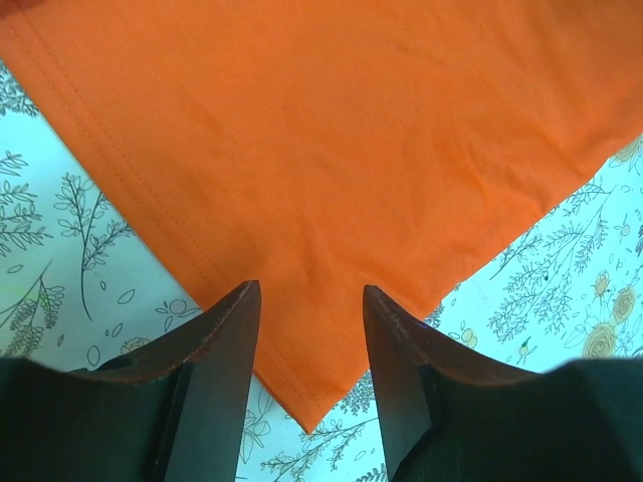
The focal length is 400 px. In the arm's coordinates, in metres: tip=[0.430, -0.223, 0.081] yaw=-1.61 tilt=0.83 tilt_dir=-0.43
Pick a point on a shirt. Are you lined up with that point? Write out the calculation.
Shirt: at (332, 151)
Spot straight below the gripper: (268, 267)
Offset right in the picture ~ 0.035 m
Offset up in the picture ~ 0.059 m
Picture right, in the arm's axes = (cos(yaw), sin(yaw)) = (cos(-1.61), sin(-1.61)) = (-0.039, -0.999)
Picture up, in the arm's axes = (-sin(yaw), cos(yaw)) = (0.999, -0.039)
Move = offset right * picture right + offset up * picture up = 0.035 * (-0.039, -0.999) + 0.059 * (0.999, -0.039) = (0.058, -0.037) m
New position = tip + move = (0.430, -0.223) + (0.058, -0.037) = (0.488, -0.260) m
Distance to move = sqrt(0.058**2 + (-0.037)**2) = 0.069 m
Lined up (within 0.02 m)? 0.069 >= 0.02, so no
